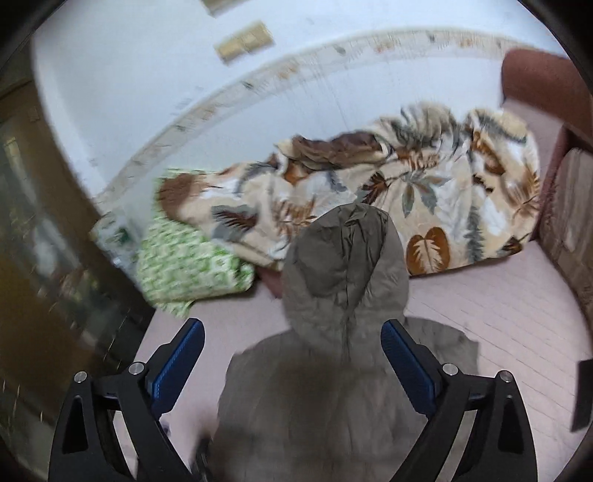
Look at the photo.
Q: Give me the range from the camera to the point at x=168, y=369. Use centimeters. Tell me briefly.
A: Depth: 6.8 centimeters.
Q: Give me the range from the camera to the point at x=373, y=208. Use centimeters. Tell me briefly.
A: Depth: 39.5 centimeters.
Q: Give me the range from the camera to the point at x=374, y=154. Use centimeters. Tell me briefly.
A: Depth: 47.4 centimeters.
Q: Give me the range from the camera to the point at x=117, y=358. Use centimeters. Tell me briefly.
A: Depth: 83.3 centimeters.
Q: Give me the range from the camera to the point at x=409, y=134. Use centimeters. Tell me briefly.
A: Depth: 45.7 centimeters.
